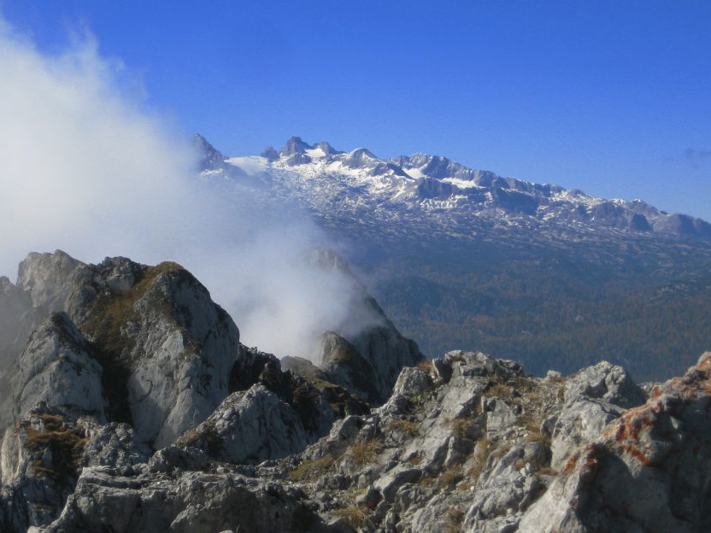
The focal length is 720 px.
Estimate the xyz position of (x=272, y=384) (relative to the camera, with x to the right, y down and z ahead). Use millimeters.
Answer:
(-6350, 9039, 55140)

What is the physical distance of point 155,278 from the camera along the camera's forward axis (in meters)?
60.1

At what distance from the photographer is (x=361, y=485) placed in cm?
1900

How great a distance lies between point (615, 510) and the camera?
11.2 meters

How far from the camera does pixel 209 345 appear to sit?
57230 millimetres

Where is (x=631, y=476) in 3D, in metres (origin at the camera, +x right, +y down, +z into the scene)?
(4.36, 3.31, 11.36)

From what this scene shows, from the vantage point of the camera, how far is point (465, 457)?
17731 mm

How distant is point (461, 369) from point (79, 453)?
20.8 m

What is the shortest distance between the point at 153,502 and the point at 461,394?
30.9 ft

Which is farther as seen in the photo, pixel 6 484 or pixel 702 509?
pixel 6 484

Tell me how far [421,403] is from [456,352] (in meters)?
2.39

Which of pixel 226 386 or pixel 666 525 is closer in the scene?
pixel 666 525

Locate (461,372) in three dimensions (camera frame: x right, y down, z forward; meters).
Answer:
(3.40, 3.41, 23.08)

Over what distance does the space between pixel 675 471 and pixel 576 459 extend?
5.26ft

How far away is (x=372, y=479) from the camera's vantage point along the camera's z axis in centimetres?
1902

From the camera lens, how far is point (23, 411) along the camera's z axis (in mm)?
51549

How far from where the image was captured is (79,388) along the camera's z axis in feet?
167

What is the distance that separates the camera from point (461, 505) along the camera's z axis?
583 inches

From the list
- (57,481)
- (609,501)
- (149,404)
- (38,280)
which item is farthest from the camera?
(38,280)

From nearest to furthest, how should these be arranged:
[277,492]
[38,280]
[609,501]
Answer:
[609,501], [277,492], [38,280]

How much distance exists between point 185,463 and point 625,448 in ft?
45.6

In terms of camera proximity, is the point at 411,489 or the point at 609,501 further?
the point at 411,489

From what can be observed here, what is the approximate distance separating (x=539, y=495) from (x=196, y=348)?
139 feet
